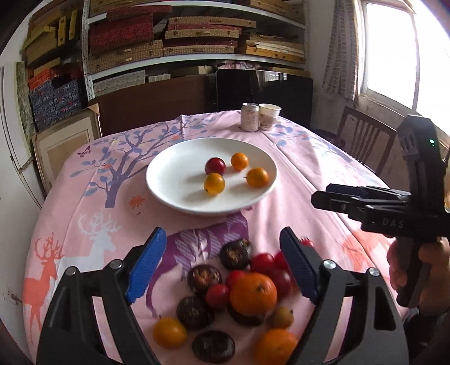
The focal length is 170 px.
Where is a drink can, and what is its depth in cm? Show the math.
Pixel: (249, 110)
Opposite edges: (240, 117), (258, 117)
Span in pixels = 258 - 240 = 18 px
Real span ≈ 5.8 cm
Distance from the camera = focal length * real span / span in pixels = 170 * 5.8 / 18 = 54.8 cm
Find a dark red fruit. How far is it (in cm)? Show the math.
Pixel: (214, 165)
Opposite edges: (205, 166), (225, 166)
Span in pixels = 225 - 205 = 20 px
Real span ≈ 4.1 cm
Distance from the camera = focal length * real span / span in pixels = 170 * 4.1 / 20 = 34.8 cm
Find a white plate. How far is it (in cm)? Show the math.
Pixel: (175, 175)
Opposite edges: (146, 176), (276, 176)
Span in pixels = 276 - 146 = 130 px
Real span ≈ 24.3 cm
Distance from the camera = focal length * real span / span in pixels = 170 * 24.3 / 130 = 31.8 cm
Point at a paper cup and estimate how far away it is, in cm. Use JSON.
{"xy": [269, 112], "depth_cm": 52.2}
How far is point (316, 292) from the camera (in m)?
0.06
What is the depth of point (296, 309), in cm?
15.6
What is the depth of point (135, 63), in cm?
84.7
